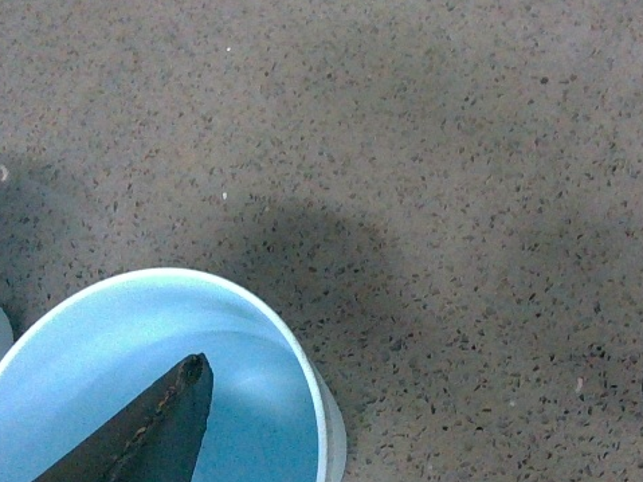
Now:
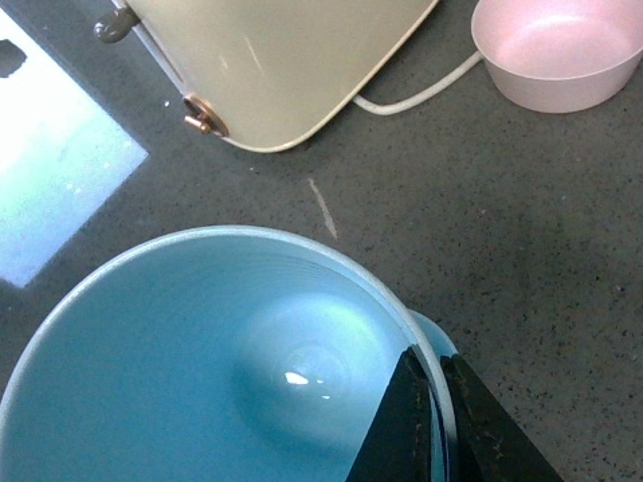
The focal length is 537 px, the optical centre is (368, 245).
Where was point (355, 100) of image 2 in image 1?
out of view
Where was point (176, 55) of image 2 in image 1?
out of view
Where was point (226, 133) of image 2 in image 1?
out of view
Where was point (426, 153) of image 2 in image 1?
out of view
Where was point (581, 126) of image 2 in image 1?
out of view
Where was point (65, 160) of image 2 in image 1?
out of view
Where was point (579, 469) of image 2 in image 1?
hidden
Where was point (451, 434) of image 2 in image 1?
on the gripper
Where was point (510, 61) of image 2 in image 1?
out of view
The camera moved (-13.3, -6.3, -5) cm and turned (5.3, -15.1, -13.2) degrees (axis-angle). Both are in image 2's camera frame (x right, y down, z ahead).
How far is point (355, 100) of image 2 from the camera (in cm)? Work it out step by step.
Same point in image 1: out of view, so can't triangulate
Depth ≈ 40.4 cm
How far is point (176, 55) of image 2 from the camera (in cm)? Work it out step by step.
Same point in image 1: out of view, so can't triangulate
Depth ≈ 32.9 cm
